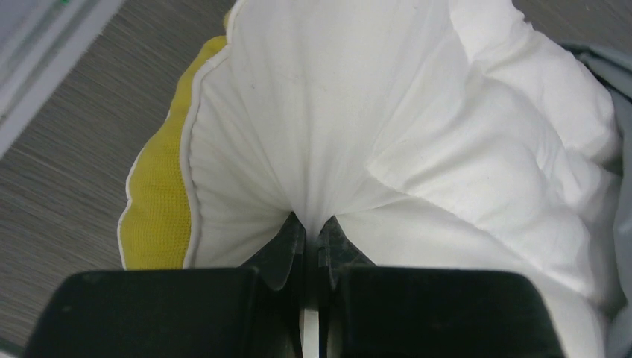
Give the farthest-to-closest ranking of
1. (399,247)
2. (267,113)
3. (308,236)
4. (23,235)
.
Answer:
(23,235)
(399,247)
(267,113)
(308,236)

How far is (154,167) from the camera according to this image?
0.124m

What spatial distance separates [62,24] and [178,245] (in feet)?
0.950

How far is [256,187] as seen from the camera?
5.16 inches

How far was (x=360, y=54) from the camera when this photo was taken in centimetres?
15.0

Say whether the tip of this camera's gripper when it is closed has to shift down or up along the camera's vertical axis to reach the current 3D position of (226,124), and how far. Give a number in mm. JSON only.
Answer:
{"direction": "up", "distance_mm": 41}

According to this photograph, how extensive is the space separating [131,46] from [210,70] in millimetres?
222

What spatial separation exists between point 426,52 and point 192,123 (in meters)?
0.124

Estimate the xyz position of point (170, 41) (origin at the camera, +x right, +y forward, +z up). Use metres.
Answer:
(-0.138, 0.302, 0.132)

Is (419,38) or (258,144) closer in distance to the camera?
(258,144)

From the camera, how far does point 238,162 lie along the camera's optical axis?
0.428 ft

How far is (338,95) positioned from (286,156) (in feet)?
0.123

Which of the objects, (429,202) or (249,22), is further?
(429,202)

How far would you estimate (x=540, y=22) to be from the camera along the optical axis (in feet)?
1.297

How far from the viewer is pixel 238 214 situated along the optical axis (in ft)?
0.424

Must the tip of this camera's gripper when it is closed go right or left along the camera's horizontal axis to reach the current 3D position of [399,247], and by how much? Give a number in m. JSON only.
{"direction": "right", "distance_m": 0.045}

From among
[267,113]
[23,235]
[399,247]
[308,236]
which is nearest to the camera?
[308,236]

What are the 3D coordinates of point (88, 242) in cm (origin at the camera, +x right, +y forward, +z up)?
(-20.1, 28.1, -5.4)

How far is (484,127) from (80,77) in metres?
0.331

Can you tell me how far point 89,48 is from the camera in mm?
288

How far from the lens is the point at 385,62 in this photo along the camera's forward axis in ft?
0.513

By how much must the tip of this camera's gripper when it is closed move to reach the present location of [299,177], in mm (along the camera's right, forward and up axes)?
(-4, -16, 19)

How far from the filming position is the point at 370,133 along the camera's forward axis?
15.3cm

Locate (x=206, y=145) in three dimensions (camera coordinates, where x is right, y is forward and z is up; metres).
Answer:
(-0.043, 0.128, 0.014)

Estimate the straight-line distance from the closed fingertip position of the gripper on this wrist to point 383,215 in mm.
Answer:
39

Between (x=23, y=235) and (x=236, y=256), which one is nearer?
(x=236, y=256)

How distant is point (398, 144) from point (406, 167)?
13 mm
